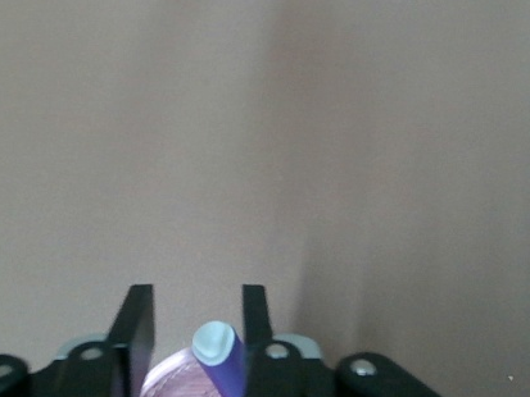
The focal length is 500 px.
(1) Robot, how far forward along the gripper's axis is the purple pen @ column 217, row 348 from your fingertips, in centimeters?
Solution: About 0.5 cm, forward only.
